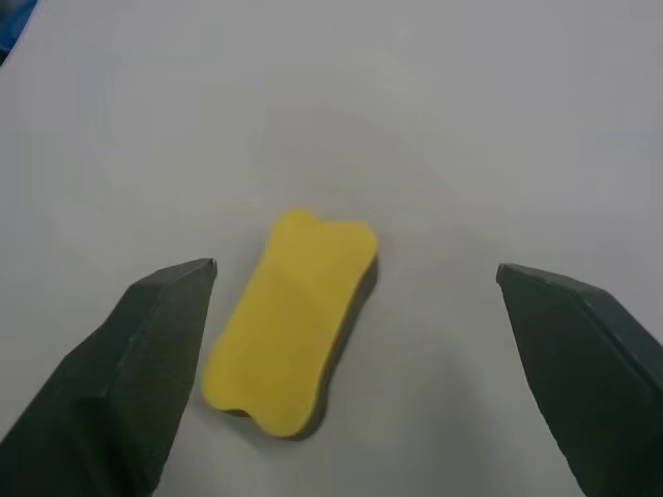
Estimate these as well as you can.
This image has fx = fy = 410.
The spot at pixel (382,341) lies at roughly 118 millimeters from the camera.
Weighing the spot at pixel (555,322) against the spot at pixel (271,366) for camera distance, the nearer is the spot at pixel (555,322).
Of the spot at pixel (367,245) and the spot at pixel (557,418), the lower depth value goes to the spot at pixel (557,418).
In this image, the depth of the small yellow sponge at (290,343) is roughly 115 millimeters.
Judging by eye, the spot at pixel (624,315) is 66 millimeters from the camera.
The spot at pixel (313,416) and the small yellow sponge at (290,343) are 20 millimeters apart.
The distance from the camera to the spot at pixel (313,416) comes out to 108 millimeters.
